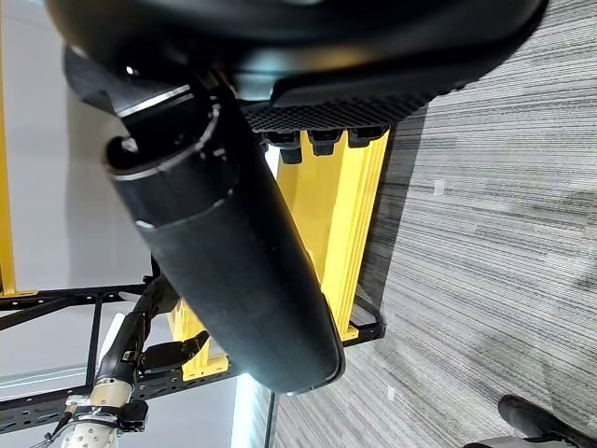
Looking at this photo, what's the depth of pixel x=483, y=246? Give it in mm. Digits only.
643

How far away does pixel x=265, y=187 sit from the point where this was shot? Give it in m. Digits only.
0.068

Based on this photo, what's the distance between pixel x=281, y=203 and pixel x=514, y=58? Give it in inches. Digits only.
31.0

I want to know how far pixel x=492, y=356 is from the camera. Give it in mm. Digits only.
625

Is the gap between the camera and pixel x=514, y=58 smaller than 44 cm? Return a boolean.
false

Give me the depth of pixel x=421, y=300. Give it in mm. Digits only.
769

